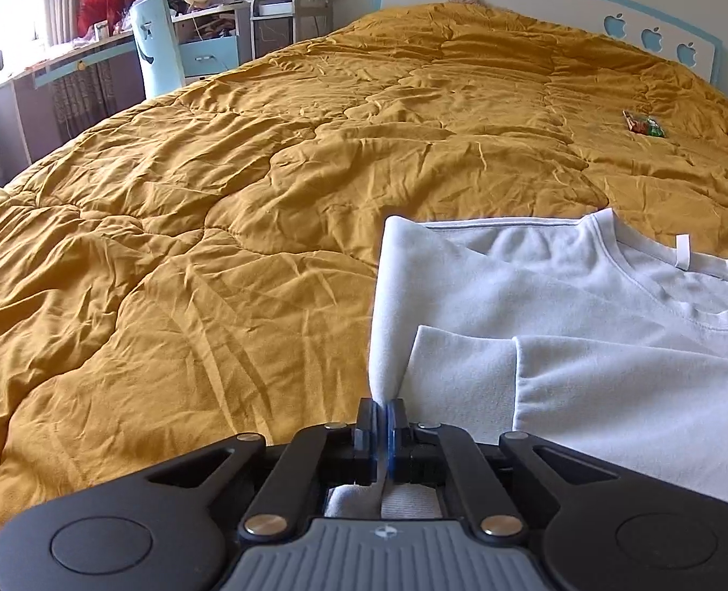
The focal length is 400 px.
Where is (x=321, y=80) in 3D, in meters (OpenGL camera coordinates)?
(-0.100, 0.482, -0.814)

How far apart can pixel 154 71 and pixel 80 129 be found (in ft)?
4.898

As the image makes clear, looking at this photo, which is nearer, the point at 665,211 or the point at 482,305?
the point at 482,305

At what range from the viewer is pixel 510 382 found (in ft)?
0.582

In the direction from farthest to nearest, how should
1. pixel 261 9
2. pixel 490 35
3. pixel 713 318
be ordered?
pixel 261 9
pixel 490 35
pixel 713 318

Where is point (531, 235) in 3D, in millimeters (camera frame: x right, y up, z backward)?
(130, 48, -294)

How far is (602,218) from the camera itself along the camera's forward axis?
0.307 meters

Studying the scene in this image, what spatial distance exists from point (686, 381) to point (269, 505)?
0.225 metres

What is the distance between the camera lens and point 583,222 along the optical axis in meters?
0.307

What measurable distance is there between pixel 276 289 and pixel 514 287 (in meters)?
0.150

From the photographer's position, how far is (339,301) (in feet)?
0.819

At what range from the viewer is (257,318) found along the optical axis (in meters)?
0.237

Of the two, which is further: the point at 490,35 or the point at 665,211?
the point at 490,35

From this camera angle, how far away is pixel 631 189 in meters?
0.405

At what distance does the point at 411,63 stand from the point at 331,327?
3.601ft

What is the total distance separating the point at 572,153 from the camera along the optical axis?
19.83 inches

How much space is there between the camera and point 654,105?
979mm

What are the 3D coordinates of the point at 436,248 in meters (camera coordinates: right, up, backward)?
(0.047, 0.031, -0.264)

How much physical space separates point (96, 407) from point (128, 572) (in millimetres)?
170

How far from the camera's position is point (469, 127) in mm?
536

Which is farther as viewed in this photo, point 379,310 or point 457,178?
point 457,178

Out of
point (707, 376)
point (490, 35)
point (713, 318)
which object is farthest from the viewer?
point (490, 35)

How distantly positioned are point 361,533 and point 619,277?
28.6 centimetres
